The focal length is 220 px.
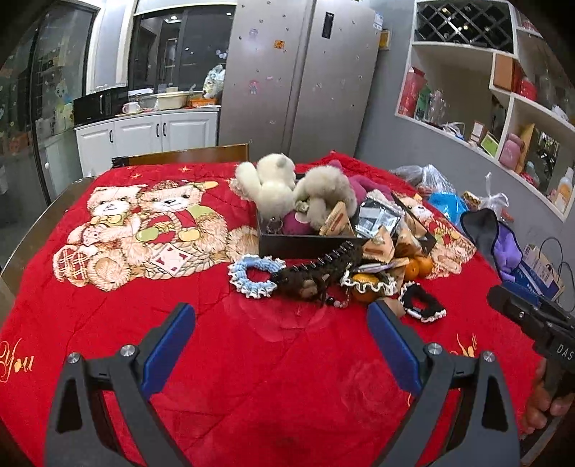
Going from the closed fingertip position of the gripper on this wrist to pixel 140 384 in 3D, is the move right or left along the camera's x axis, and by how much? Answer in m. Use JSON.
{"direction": "left", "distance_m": 0.048}

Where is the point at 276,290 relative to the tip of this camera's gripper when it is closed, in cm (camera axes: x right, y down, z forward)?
(-0.6, 2.2, 12.0)

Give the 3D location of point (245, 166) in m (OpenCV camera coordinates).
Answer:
(-0.052, -0.107, 0.305)

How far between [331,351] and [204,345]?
125mm

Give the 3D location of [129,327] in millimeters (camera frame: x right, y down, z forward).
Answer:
(-158, 90, 177)

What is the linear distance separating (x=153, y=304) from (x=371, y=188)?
0.46m

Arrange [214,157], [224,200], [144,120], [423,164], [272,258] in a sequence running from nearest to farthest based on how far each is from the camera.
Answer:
[272,258] → [224,200] → [214,157] → [423,164] → [144,120]

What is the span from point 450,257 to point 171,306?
1.633ft

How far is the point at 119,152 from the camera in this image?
134.3 cm

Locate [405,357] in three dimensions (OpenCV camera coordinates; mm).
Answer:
(49, 47, 69)

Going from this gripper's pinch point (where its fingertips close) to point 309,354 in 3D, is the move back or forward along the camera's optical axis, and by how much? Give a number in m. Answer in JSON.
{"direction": "forward", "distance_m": 0.063}

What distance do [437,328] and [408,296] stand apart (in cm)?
6.5

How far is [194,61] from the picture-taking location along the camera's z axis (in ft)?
4.58

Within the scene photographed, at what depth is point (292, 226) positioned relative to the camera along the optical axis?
1.016 ft

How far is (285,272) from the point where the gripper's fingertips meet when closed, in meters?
0.10

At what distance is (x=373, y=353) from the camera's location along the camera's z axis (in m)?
0.20

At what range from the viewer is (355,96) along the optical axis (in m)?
1.12

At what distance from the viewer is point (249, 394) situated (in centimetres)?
15.5

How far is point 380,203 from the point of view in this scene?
1.127 ft

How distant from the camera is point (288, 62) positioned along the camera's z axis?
943 millimetres

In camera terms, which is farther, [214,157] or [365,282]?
[214,157]

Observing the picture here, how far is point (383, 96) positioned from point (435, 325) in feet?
4.54

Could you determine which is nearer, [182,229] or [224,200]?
[182,229]

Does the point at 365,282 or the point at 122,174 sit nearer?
the point at 365,282

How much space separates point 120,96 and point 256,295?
206.0 centimetres

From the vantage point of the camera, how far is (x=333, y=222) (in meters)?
0.30

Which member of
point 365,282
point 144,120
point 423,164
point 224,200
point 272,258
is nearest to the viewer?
point 365,282
